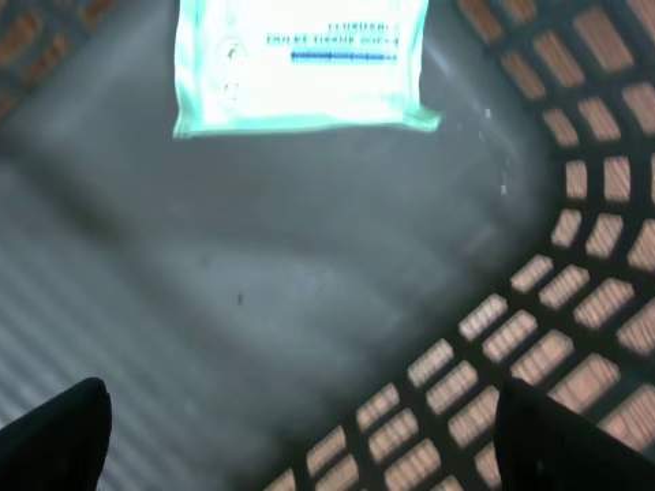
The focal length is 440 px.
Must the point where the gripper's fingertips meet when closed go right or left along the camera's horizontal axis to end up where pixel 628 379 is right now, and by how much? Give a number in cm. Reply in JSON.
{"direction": "right", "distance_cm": 11.2}

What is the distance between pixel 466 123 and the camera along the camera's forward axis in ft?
0.80

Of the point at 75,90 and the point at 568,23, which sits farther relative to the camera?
the point at 75,90

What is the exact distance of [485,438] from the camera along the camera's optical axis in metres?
0.18

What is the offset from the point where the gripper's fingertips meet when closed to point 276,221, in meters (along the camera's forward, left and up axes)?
(0.144, 0.020, 0.047)

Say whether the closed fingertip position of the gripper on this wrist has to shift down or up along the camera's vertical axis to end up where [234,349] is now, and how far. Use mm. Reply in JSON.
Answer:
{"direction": "down", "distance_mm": 25}

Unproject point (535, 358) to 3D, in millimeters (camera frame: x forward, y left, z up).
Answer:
(194, -88, -48)

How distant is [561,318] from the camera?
0.655 feet

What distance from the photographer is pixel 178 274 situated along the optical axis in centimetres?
23.6

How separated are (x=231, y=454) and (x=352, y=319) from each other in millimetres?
106

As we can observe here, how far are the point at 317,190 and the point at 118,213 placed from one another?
106 millimetres

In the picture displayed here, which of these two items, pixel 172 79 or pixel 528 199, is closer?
pixel 172 79

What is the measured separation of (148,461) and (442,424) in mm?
169

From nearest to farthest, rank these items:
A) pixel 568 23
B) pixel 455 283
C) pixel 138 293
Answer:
pixel 568 23, pixel 138 293, pixel 455 283

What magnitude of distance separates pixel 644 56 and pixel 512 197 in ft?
0.32

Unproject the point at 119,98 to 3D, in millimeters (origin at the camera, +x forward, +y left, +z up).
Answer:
(215, 105, 74)

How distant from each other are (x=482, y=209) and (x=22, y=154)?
244 millimetres

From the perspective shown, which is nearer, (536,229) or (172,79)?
(172,79)

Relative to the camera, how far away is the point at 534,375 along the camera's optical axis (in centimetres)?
18.8

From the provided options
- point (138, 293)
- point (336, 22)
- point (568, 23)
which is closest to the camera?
point (568, 23)

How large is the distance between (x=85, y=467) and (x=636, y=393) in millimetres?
166

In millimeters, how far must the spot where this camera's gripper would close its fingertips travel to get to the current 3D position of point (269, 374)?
163

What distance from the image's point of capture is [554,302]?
20.9 centimetres

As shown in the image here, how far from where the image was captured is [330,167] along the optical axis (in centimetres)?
23.8

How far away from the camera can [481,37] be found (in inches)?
8.62

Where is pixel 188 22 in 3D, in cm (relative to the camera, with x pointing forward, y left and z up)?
(20.1, 6.5, 10.4)

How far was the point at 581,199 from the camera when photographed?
0.22m
